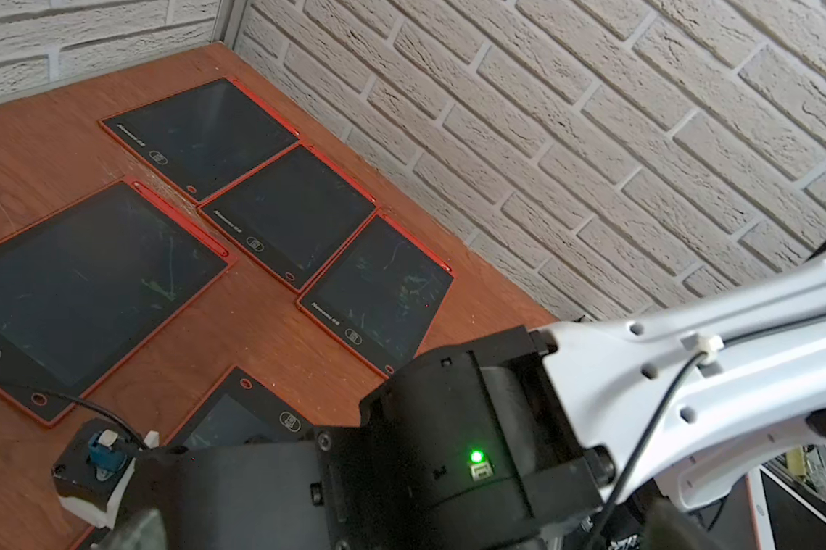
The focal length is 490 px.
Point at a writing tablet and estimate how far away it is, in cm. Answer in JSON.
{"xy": [59, 298], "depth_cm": 40.7}
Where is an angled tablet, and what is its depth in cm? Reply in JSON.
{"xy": [209, 132], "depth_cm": 61.4}
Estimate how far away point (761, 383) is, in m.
0.195
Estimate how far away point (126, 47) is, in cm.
61.3
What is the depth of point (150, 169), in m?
0.534
